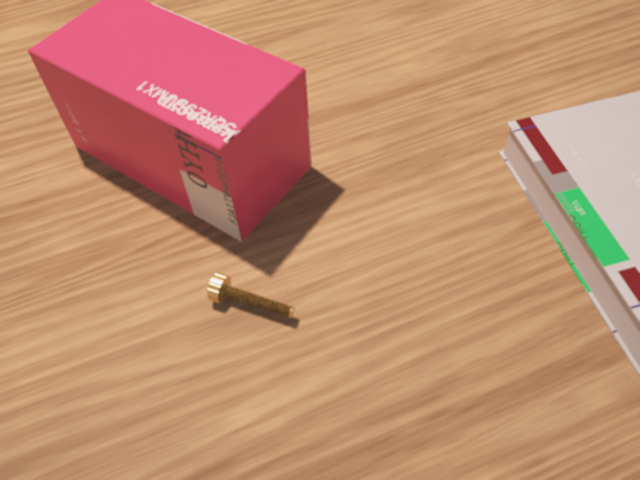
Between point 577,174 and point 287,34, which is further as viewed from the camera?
point 287,34

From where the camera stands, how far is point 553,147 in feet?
1.097

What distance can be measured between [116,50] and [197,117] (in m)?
0.070

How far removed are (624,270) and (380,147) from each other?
0.151 meters

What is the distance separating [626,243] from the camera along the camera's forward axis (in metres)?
0.296

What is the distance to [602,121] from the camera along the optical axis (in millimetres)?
344

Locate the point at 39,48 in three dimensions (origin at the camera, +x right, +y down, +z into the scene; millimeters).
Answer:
(-146, -99, 324)

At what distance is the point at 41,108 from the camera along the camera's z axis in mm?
403

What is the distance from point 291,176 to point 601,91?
20.7 centimetres

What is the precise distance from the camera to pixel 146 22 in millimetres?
334

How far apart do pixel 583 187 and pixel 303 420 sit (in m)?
0.182

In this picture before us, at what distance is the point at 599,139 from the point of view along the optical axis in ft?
1.104

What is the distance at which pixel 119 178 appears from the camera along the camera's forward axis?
1.198 ft

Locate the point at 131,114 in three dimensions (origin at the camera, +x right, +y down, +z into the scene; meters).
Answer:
(-0.092, -0.061, 0.305)

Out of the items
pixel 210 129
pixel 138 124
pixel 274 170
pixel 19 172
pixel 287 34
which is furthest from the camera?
pixel 287 34

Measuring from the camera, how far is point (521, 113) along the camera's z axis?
0.385 m

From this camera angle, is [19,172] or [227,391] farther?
[19,172]
